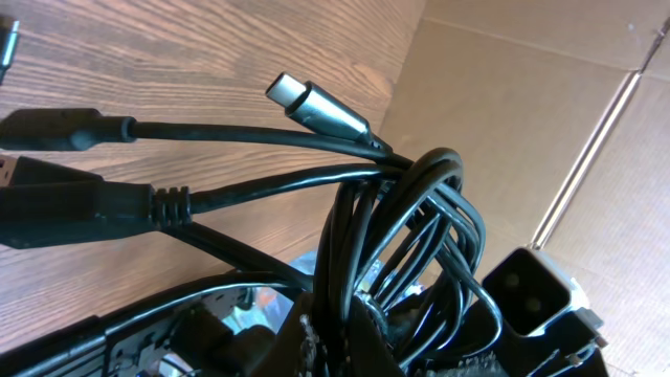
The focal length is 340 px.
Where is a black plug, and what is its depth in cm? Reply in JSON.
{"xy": [36, 129], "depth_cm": 10.2}
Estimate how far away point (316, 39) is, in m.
0.478
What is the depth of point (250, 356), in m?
0.380
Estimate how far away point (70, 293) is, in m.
0.320
